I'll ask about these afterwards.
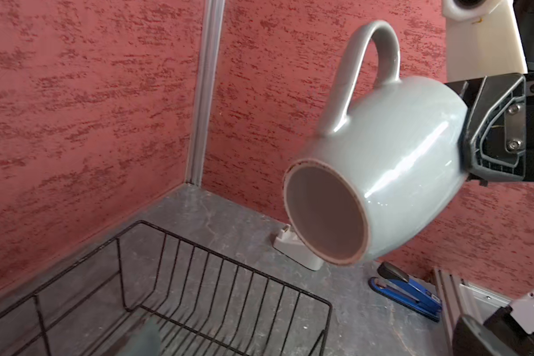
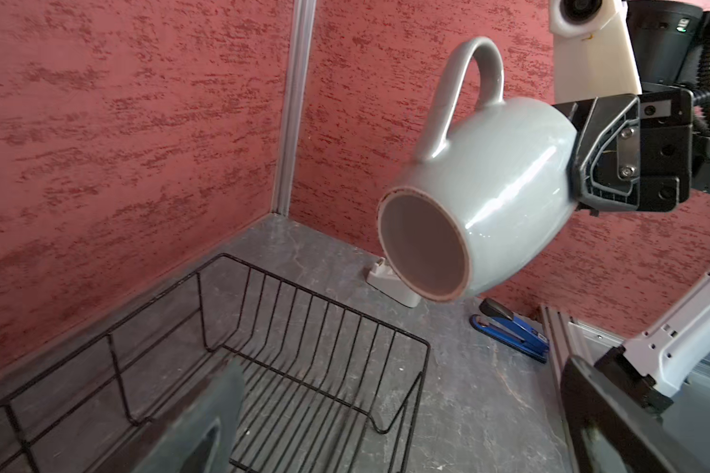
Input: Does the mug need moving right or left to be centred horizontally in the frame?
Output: left
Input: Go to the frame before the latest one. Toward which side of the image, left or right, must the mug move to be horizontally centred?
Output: left
